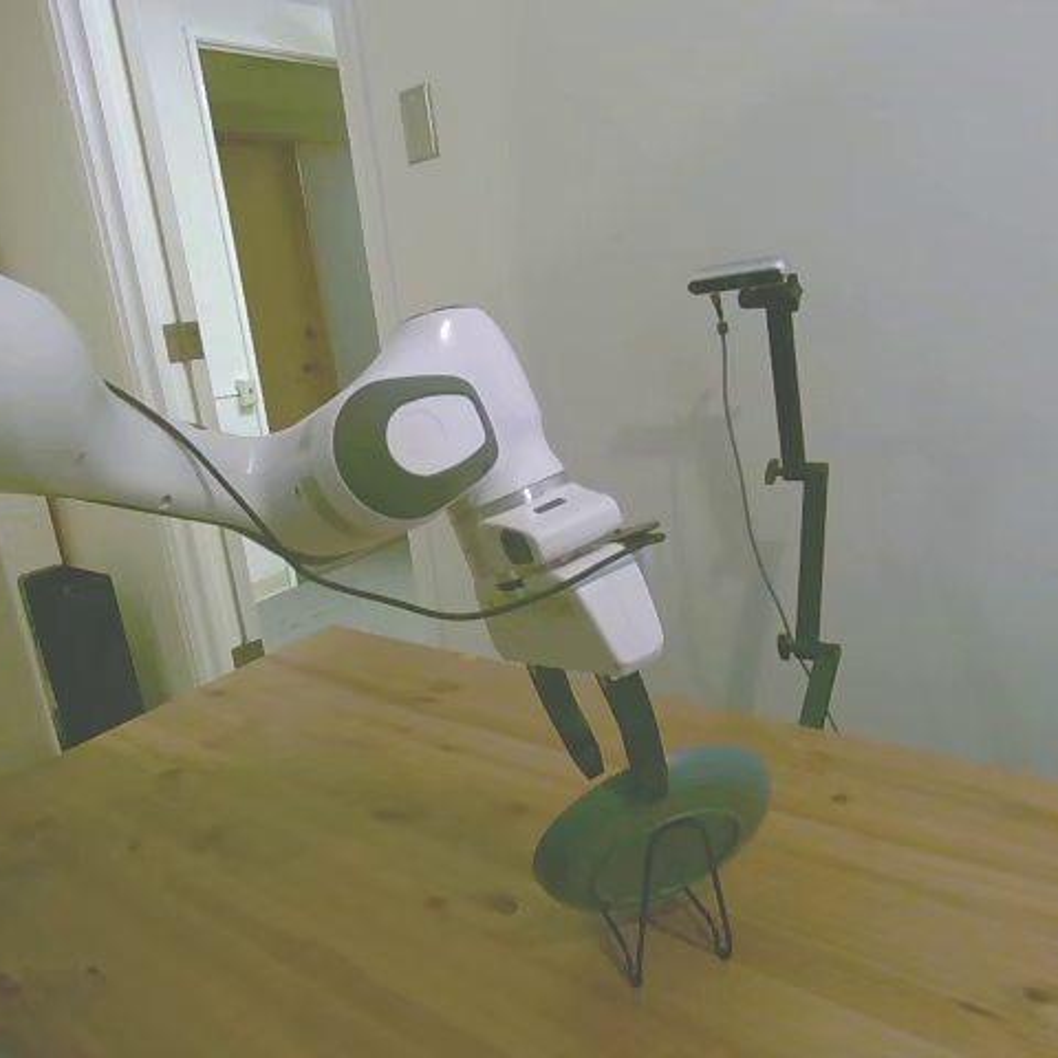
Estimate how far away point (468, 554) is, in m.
0.59
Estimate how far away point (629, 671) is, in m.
0.55
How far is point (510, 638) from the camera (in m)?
0.65
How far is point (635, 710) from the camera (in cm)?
55.5
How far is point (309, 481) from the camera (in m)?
0.52
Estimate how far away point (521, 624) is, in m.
0.62
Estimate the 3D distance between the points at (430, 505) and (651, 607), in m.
0.14
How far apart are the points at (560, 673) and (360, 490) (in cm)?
23.9
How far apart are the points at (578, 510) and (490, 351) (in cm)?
12.1
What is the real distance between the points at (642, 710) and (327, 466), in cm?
25.4
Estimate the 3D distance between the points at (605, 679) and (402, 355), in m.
0.24
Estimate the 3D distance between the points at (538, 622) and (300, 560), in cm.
17.2
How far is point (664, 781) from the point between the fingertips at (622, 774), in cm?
4.8
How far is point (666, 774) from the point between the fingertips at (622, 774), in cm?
4.9
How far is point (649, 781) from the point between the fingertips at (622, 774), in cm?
5.0
